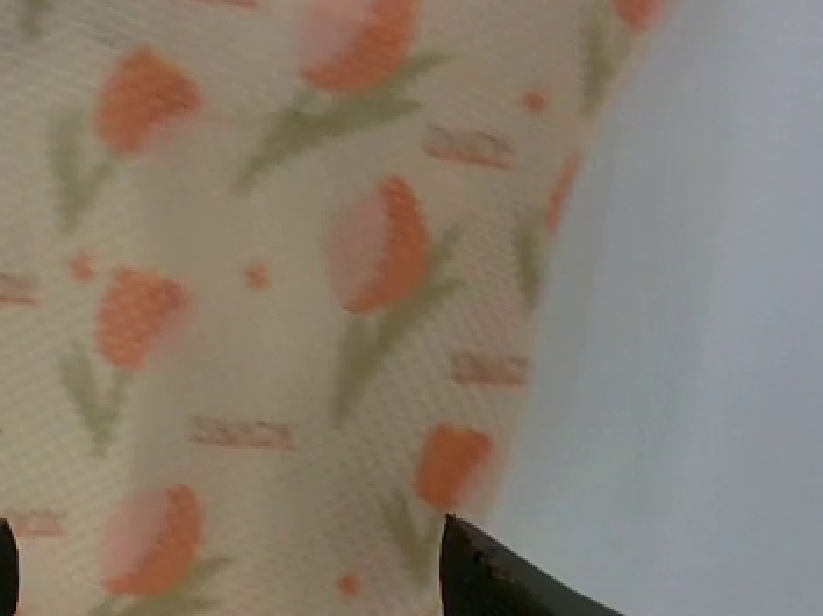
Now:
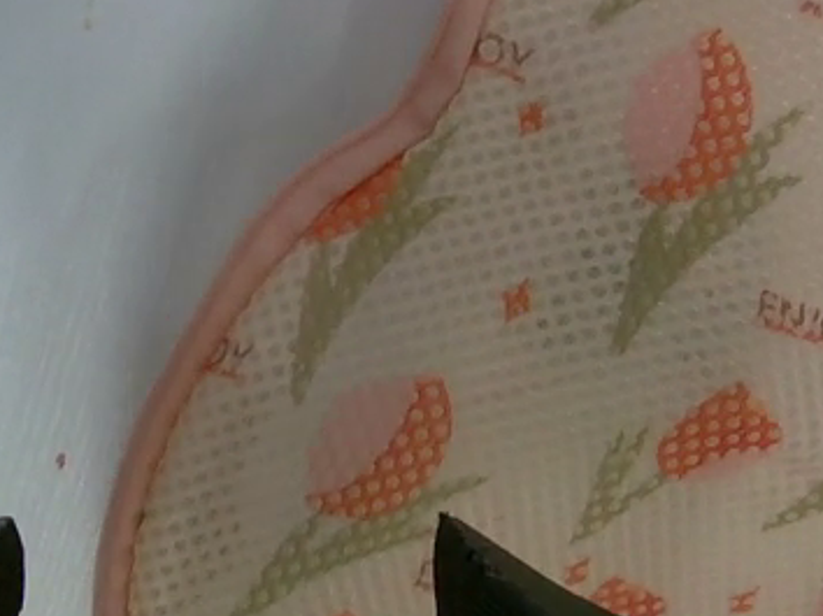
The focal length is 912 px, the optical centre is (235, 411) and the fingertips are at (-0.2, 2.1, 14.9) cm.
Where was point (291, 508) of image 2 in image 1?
out of view
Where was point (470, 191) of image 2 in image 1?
out of view
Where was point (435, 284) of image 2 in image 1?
out of view
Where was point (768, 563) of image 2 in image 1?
[258, 229]
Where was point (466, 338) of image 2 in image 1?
out of view
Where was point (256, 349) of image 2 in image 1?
out of view
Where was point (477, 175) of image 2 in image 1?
out of view
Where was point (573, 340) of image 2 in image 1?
out of view
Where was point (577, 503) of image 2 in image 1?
[47, 194]
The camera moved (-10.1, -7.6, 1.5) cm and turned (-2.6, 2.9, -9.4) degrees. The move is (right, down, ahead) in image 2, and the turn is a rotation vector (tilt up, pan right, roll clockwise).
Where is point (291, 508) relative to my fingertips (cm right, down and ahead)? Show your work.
Same point in image 1: out of view, so can't triangulate
Estimated depth ≈ 16.4 cm
Right of the camera = (x − centre x) × depth / focal length = (291 − 235) × 16.4 / 912 = 1.0 cm
Down from the camera = (y − centre y) × depth / focal length = (508 − 411) × 16.4 / 912 = 1.7 cm
From the fingertips = (right, down, depth) − fingertips = (1.0, 1.7, 16.4) − (-0.2, 2.1, 14.9) = (1.2, -0.4, 1.5) cm
If I closed now, would that point be between the fingertips? maybe
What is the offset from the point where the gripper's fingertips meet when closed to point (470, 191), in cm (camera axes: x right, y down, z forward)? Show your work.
Same point in image 1: out of view, so can't triangulate
Estimated depth ≈ 15.5 cm
Right of the camera = (x − centre x) × depth / focal length = (470 − 235) × 15.5 / 912 = 4.0 cm
Down from the camera = (y − centre y) × depth / focal length = (191 − 411) × 15.5 / 912 = -3.7 cm
From the fingertips = (right, down, depth) − fingertips = (4.0, -3.7, 15.5) − (-0.2, 2.1, 14.9) = (4.2, -5.8, 0.6) cm
If I closed now, would that point be between the fingertips? no
